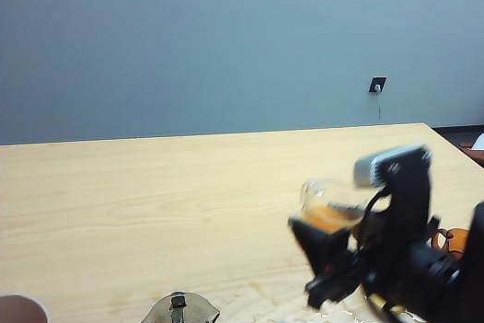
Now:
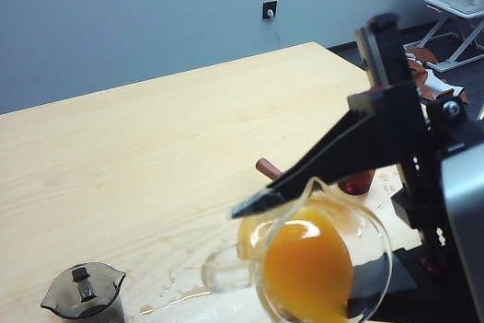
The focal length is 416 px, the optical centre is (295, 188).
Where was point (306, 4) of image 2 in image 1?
[414, 84]
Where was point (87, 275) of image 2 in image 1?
[184, 305]
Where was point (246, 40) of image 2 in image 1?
[349, 108]
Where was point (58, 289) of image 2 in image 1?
[156, 311]
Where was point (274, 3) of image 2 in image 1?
[384, 79]
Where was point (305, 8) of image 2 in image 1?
[412, 88]
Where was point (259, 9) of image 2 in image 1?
[367, 82]
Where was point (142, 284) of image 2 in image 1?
out of view
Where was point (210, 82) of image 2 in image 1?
[319, 143]
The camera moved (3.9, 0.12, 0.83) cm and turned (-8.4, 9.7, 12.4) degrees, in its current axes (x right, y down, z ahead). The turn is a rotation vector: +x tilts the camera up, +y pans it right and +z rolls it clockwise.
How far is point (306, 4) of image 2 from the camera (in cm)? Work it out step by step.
Same point in image 1: (414, 84)
Lens distortion: small
With the camera's turn undone = (414, 84) rotated by (8.4, -9.7, -12.4) degrees = (313, 4)
Disparity in x = 313 - 306 = 7 px, too small to triangulate
Estimated depth ≈ 244.6 cm
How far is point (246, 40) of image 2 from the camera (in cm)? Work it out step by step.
Same point in image 1: (349, 108)
Lens distortion: small
With the camera's turn undone = (349, 108) rotated by (8.4, -9.7, -12.4) degrees = (254, 41)
Disparity in x = 254 - 246 = 8 px, too small to triangulate
Estimated depth ≈ 228.0 cm
